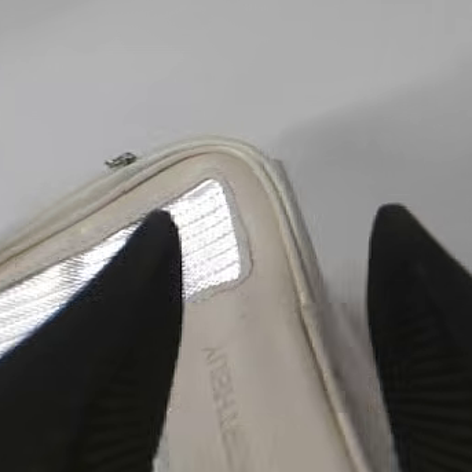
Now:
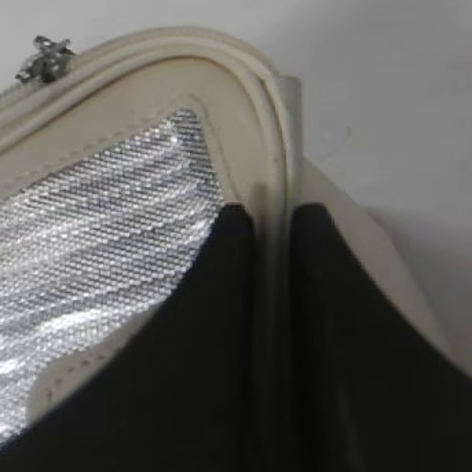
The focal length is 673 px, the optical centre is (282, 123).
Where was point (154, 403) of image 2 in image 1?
on the gripper
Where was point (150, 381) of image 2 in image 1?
on the gripper
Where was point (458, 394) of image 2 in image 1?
on the gripper
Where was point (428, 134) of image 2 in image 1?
[361, 229]
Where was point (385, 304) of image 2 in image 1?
on the gripper
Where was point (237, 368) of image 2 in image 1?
on the gripper
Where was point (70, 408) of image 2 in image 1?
on the gripper
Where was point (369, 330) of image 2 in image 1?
on the gripper
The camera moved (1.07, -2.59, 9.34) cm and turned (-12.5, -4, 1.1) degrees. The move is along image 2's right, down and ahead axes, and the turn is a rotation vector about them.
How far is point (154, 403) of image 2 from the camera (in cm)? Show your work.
Match in image 1: it moves with the camera, so can't triangulate
Depth ≈ 6.6 cm
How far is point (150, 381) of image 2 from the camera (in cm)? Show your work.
Match in image 1: it moves with the camera, so can't triangulate
Depth ≈ 7.0 cm
